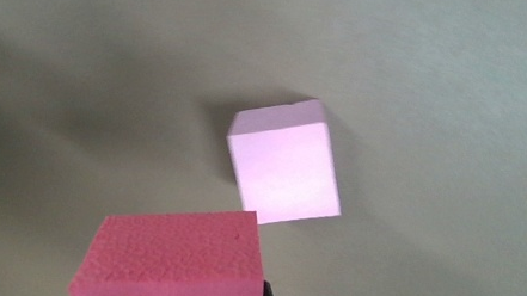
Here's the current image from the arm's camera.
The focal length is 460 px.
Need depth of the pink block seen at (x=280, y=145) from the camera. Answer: roughly 285 mm
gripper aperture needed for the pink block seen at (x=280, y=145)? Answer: roughly 60 mm
